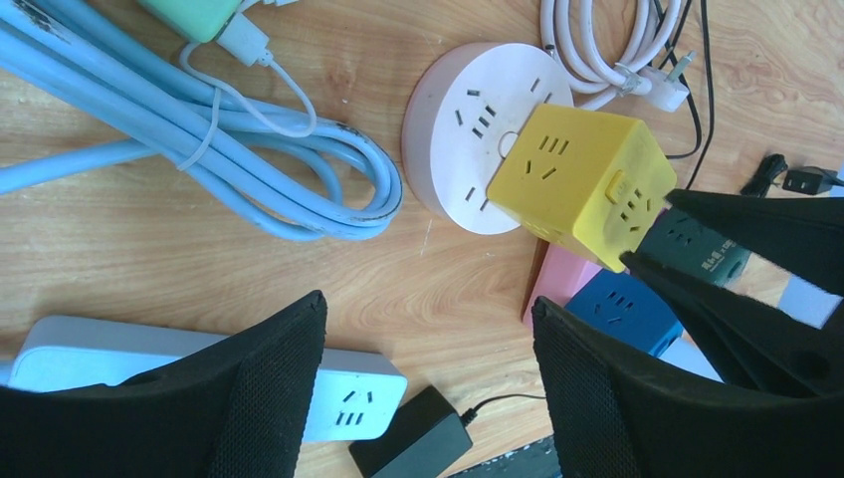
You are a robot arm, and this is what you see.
Q: The pink power strip must be brought in line with the gripper. Does it move left or right in the image?
A: left
Q: Gripper fingertips to the round white socket @ <485, 85>, straight line: more than 20 cm? Reply YES or NO.
A: NO
Q: From the camera's view, does the gripper sit left or right of the yellow cube socket @ <584, 179>?
A: left
Q: I need the image direction: is the yellow cube socket @ <584, 179> up or down from the round white socket @ <485, 85> in this shot?
A: down
Q: Toward the pink power strip, does the round white socket @ <485, 85> need to move up or down in the image?
A: down
